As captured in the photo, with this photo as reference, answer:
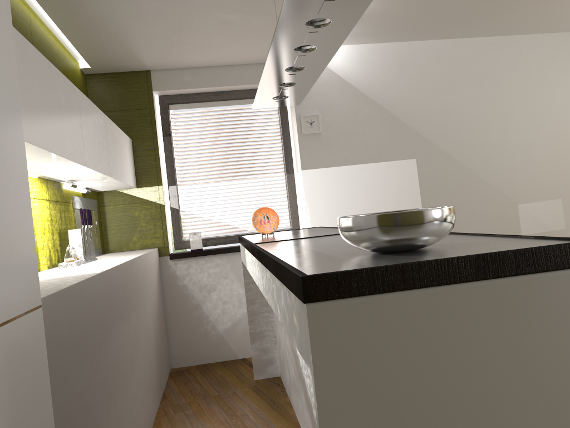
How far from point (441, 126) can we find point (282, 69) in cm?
264

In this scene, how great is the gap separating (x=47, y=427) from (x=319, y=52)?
1.81 m

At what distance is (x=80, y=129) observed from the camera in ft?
8.75

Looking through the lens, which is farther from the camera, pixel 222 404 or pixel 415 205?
pixel 415 205

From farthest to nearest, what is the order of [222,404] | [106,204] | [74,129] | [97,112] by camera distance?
1. [106,204]
2. [222,404]
3. [97,112]
4. [74,129]

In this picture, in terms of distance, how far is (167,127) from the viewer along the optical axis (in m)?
4.58

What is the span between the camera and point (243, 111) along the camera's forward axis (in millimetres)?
4728

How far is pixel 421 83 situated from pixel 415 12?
83 cm

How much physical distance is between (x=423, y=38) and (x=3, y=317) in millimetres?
4357

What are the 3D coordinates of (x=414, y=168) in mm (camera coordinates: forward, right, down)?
(4625, 1218, -425)

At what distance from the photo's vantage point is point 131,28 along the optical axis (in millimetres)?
3460

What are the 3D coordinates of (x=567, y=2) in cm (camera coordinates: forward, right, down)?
(407, 233, -174)

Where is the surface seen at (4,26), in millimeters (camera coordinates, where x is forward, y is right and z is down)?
(1411, -803, -535)

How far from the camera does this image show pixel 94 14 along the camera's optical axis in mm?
3170

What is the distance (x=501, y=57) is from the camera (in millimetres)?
4761

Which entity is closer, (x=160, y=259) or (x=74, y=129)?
(x=74, y=129)

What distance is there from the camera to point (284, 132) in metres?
4.73

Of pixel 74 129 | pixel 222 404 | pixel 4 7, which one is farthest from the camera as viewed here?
pixel 222 404

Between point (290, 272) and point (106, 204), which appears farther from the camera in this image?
point (106, 204)

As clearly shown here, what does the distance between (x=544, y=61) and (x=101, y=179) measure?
13.9ft

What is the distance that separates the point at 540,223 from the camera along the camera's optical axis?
479 cm

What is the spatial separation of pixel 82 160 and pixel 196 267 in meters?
1.99

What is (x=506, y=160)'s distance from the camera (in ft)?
15.6
